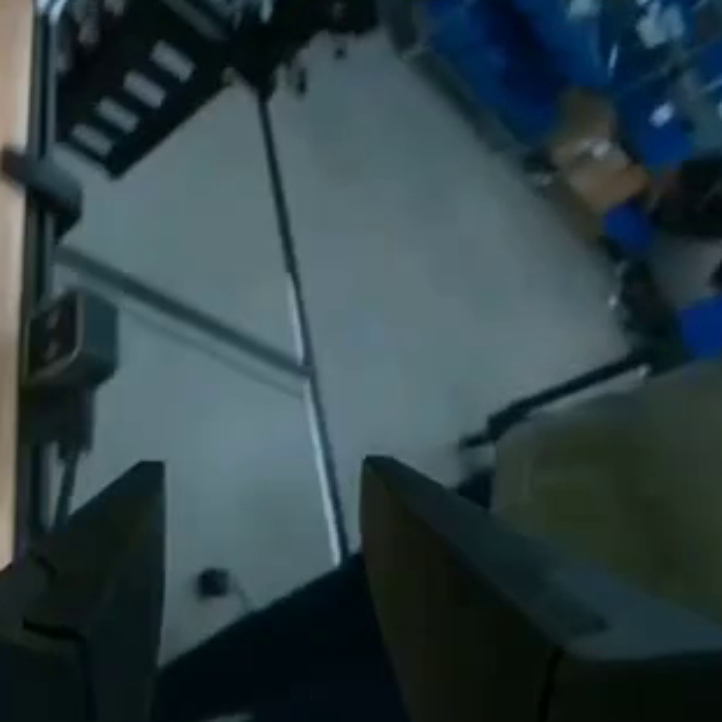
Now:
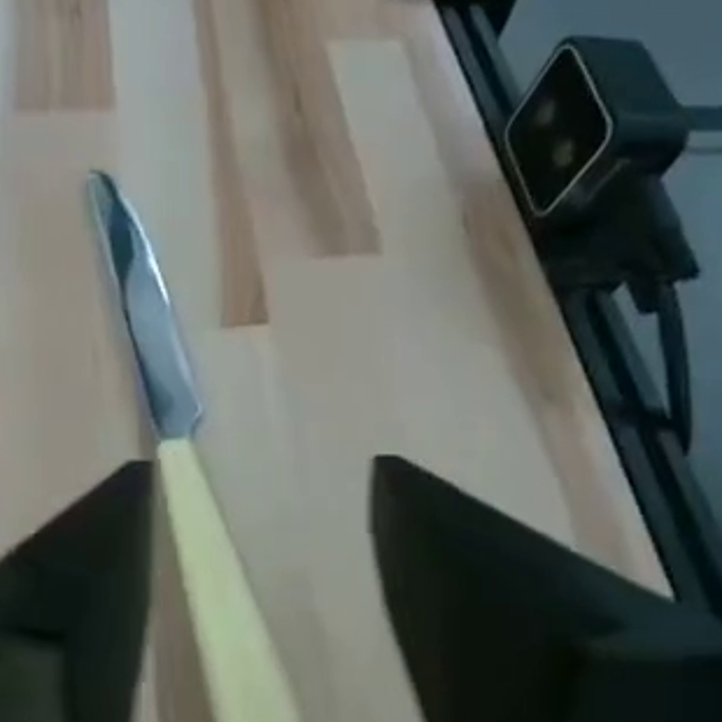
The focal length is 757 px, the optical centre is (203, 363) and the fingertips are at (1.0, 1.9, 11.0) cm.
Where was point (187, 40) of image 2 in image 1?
out of view
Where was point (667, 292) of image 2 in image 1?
[73, 455]
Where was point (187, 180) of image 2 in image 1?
out of view
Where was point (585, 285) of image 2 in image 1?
[36, 436]
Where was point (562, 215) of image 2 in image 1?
[38, 387]
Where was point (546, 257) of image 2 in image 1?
[21, 408]
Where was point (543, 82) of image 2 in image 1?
[58, 302]
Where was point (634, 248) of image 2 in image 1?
[68, 422]
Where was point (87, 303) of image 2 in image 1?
out of view
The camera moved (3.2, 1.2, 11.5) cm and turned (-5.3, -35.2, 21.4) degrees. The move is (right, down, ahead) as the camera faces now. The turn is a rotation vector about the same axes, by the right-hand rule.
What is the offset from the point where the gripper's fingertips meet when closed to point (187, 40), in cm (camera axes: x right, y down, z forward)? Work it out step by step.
Same point in image 1: out of view, so can't triangulate
Estimated depth ≈ 31.8 cm
Right of the camera = (x − centre x) × depth ÷ focal length = (187 − 203) × 31.8 ÷ 757 = -0.7 cm
Down from the camera = (y − centre y) × depth ÷ focal length = (40 − 363) × 31.8 ÷ 757 = -13.6 cm
Offset = (right, down, depth) − fingertips = (-0.7, -13.6, 31.8) − (1.0, 1.9, 11.0) = (-1.7, -15.5, 20.8) cm
Would the fingertips close on that exact spot? no
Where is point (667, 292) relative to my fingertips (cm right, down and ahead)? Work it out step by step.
Same point in image 1: (73, 455)
Lens distortion: too large to triangulate
Estimated depth ≈ 23.0 cm
Right of the camera ≈ 14.3 cm
Down from the camera ≈ -2.2 cm
Offset = (right, down, depth) − fingertips = (14.3, -2.2, 23.0) − (1.0, 1.9, 11.0) = (13.3, -4.1, 12.0) cm
Would the fingertips close on that exact spot? no
